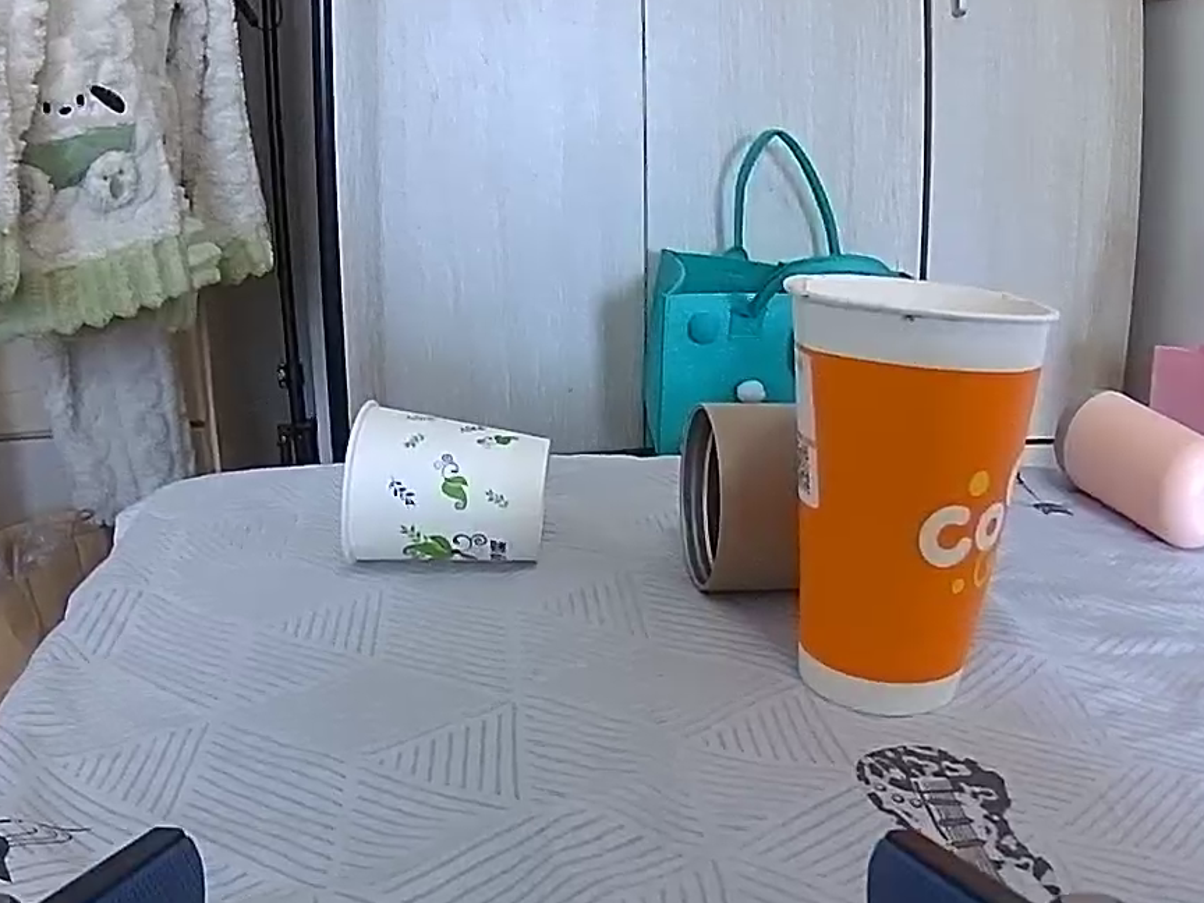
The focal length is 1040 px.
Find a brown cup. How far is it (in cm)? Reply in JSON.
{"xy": [739, 499], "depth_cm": 38.4}
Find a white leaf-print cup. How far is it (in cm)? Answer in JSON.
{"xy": [443, 485], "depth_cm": 41.6}
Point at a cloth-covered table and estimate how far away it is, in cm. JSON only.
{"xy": [513, 796], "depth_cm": 29.3}
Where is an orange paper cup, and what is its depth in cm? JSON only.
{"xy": [917, 496], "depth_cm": 29.6}
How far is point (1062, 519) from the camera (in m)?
0.509
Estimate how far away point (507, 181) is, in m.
1.069
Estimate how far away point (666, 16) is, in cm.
100.8
